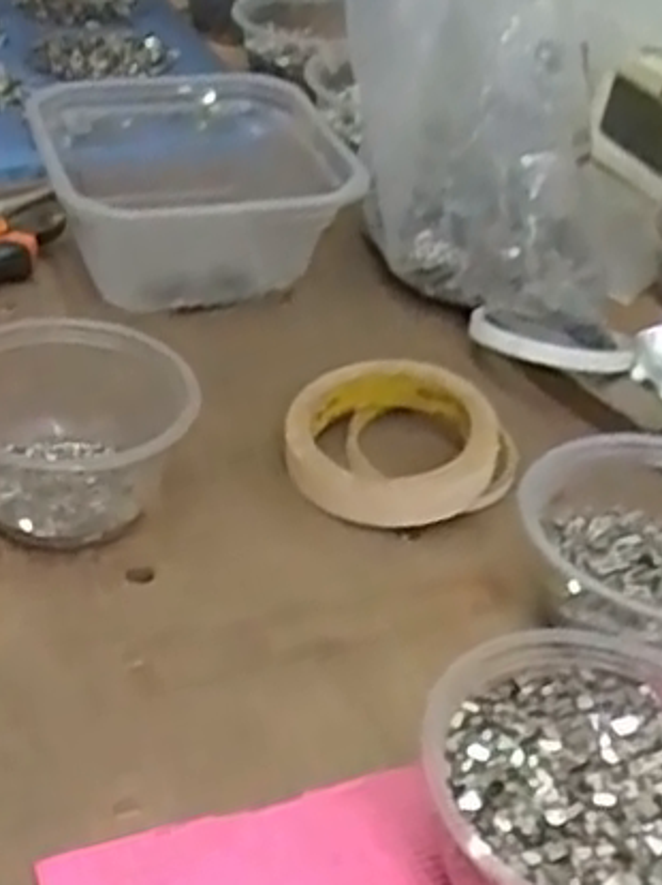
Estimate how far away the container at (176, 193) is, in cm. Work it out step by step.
Endpoints: (50, 184), (369, 184)
Real size ≈ 19.0 cm
Apparent size = 369 − 50 = 319 px
Focal length ≈ 1260 px
Depth = focal length × real size ÷ apparent size = 1260 × 19.0 ÷ 319 = 75.0 cm
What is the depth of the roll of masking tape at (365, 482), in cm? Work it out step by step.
Endpoints: (283, 451), (518, 452)
Real size ≈ 11.2 cm
Apparent size = √((518 − 283)² + (452 − 451)²) = 235 px
Depth = focal length × real size ÷ apparent size = 1260 × 11.2 ÷ 235 = 60.1 cm
